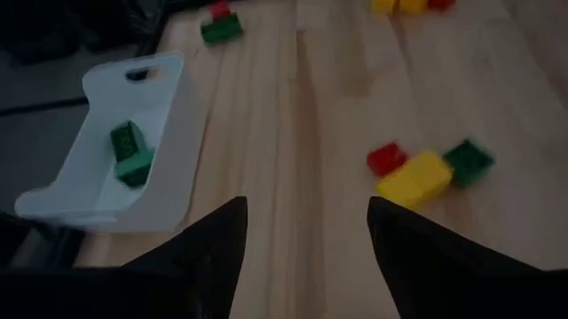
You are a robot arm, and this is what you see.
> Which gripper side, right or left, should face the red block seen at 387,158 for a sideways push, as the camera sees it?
Right
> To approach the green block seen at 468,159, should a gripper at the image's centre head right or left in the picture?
Right
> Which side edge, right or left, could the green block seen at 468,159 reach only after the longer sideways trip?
Left
